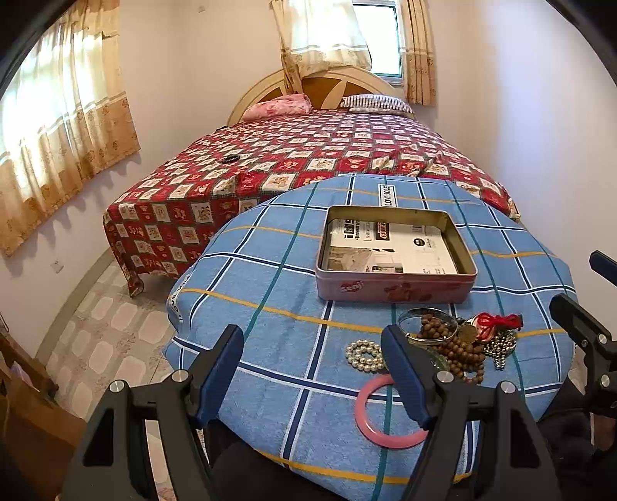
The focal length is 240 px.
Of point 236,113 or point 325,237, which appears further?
point 236,113

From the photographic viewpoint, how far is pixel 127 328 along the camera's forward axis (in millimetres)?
951

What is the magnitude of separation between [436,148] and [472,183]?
381 mm

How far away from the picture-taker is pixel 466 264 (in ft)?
0.86

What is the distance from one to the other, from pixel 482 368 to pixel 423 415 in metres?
0.19

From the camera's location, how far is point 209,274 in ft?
1.02

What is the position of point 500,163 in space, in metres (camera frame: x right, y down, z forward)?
(1.592, -0.856, 1.378)

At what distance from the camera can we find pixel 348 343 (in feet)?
0.77

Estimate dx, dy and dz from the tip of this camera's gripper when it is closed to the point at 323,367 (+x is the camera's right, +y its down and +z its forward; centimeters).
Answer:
(1.3, 6.3, 8.2)

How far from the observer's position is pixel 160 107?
5.242 feet

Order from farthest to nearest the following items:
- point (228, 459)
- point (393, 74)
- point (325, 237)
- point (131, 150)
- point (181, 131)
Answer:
point (181, 131), point (393, 74), point (131, 150), point (325, 237), point (228, 459)

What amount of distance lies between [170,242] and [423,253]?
0.84 m

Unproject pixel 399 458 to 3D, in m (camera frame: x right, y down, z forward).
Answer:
(0.069, 0.152, 0.130)

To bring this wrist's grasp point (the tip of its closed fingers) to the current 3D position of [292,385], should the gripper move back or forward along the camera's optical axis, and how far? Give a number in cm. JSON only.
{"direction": "forward", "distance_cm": 6.4}

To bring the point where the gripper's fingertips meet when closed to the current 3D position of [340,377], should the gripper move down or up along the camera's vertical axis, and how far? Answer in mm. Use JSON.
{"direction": "down", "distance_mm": 70}

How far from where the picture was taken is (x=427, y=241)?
0.34m

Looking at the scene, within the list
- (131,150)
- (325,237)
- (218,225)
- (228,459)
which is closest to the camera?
(228,459)

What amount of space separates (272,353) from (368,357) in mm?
95

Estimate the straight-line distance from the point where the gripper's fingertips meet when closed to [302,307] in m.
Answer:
0.14

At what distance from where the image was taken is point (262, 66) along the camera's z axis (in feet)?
5.57

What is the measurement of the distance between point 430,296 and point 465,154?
2.56m

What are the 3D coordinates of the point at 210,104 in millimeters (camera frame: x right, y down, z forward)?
(-1105, -1779, 2003)

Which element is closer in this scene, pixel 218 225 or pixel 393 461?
pixel 393 461

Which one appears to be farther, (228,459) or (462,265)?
(462,265)

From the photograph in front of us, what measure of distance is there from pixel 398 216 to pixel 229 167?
632 mm

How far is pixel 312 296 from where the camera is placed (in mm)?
285

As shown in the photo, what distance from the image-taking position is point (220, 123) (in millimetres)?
2153
